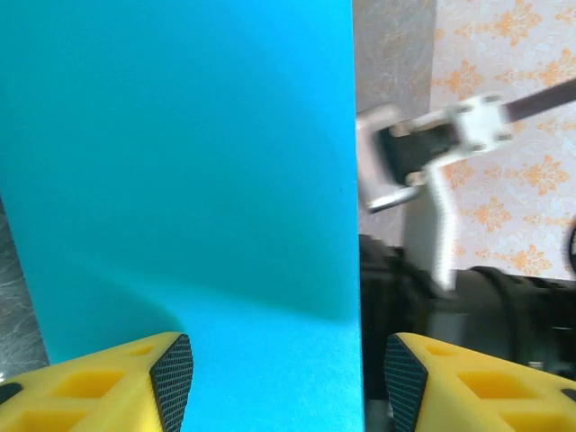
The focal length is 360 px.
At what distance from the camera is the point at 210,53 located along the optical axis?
8.0 cm

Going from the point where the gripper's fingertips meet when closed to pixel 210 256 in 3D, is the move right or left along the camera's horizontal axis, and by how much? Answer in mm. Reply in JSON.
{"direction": "left", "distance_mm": 20}

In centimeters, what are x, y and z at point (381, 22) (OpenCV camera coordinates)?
(9.2, -18.3, 33.1)

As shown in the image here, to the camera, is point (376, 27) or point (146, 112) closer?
point (146, 112)

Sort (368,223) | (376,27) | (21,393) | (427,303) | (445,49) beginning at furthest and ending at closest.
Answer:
(445,49) → (368,223) → (376,27) → (427,303) → (21,393)

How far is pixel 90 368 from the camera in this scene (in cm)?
7.1

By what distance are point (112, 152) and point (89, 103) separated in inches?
0.48

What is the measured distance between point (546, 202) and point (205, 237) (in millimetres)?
614

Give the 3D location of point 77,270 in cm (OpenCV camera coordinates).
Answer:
(-5.3, 1.4, 9.1)

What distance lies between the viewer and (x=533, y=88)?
20.03 inches

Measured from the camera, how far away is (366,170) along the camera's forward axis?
5.35 inches

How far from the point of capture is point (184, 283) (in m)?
0.09

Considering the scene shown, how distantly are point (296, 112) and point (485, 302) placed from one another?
0.11 m

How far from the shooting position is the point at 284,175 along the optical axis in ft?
0.28

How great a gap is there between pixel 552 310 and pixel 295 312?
11.4 centimetres

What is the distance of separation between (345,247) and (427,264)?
60mm

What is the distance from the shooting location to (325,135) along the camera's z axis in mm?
85

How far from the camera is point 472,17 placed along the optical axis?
527 mm

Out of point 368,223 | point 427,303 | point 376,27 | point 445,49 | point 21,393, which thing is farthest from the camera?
point 445,49

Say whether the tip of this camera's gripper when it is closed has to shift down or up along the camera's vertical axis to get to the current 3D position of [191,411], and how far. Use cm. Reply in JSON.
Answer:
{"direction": "down", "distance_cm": 2.1}

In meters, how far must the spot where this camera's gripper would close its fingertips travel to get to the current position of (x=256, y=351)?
0.01

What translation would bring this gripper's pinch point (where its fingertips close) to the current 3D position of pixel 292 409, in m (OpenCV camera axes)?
(0.001, 0.022, 0.009)

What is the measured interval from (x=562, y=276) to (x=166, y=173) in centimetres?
66.4

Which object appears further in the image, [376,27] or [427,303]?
[376,27]

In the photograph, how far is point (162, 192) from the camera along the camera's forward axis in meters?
0.09

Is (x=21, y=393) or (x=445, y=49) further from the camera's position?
(x=445, y=49)

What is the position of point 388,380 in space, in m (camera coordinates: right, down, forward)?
(0.028, 0.043, 0.093)
